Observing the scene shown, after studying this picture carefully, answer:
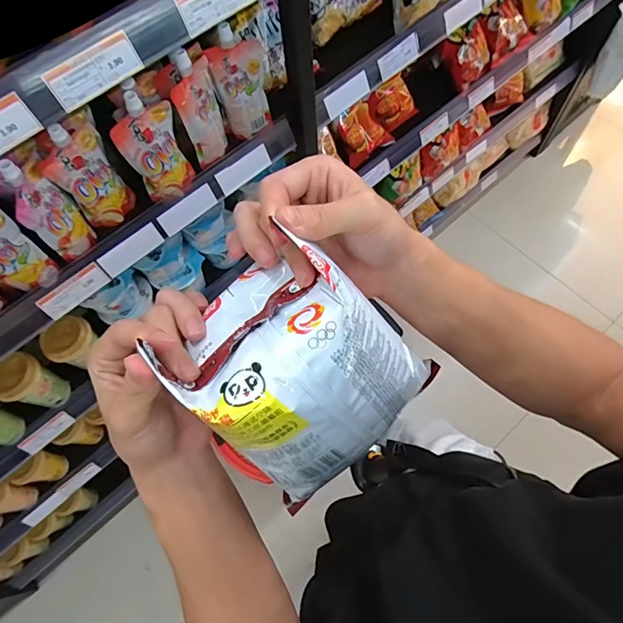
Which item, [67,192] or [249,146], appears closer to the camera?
[67,192]

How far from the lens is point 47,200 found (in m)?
0.558

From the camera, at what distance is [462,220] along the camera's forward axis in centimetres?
159.0

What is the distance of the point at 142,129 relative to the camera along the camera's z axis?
56.6 centimetres

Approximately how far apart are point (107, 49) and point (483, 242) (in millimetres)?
1427

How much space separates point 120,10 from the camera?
0.441 metres

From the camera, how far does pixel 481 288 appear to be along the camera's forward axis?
0.335 meters

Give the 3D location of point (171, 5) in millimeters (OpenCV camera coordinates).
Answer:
(-146, -319, 458)

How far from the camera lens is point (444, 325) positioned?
0.333 metres

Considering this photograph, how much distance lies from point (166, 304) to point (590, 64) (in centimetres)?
164.7

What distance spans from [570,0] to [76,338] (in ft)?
4.500

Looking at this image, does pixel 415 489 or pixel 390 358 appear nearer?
pixel 390 358

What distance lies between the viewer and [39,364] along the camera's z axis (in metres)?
0.738

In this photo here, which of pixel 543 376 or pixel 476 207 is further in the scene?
pixel 476 207

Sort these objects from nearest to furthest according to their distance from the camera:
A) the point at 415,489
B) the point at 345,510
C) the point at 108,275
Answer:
the point at 415,489, the point at 345,510, the point at 108,275

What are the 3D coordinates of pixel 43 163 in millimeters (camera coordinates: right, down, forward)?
(-330, -183, 542)

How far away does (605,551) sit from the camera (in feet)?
0.708

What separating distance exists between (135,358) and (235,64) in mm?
519

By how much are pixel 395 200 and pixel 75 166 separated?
0.845 meters

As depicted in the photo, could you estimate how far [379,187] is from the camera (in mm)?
1161

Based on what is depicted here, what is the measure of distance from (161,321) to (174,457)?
98mm

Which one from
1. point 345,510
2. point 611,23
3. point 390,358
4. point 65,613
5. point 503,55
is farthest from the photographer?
point 65,613

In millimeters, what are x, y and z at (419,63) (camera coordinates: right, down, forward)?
(263, -606, 1075)
